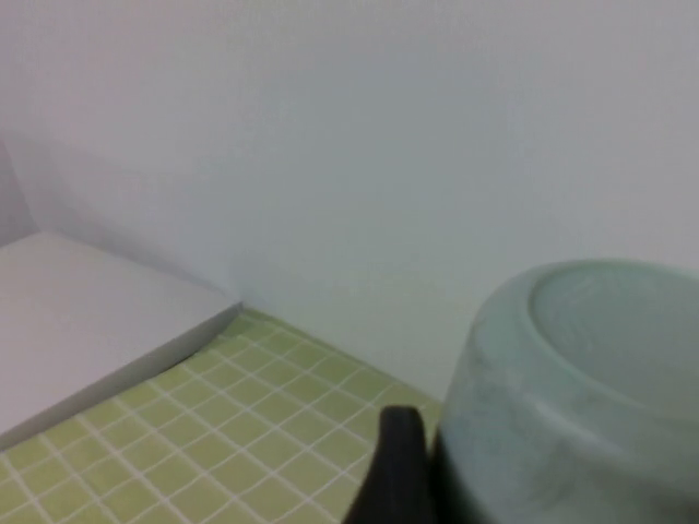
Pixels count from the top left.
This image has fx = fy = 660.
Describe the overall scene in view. A pale green, rounded object with a rim, resembling a cup or bowl, fills the lower right, with a blurry dark shape beside it. Behind it is a green surface with a grid of pale lines, bordered by a plain whitish wall. A flat white slab or ledge sits on the left.
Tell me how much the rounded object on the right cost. Can't tell from the photo.
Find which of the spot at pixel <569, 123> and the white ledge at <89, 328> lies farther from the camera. the white ledge at <89, 328>
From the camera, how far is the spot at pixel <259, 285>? approx. 853 mm
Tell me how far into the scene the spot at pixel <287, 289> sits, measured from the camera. approx. 810 mm
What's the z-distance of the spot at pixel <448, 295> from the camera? approx. 618 mm
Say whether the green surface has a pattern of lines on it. Yes, a grid of pale lines.
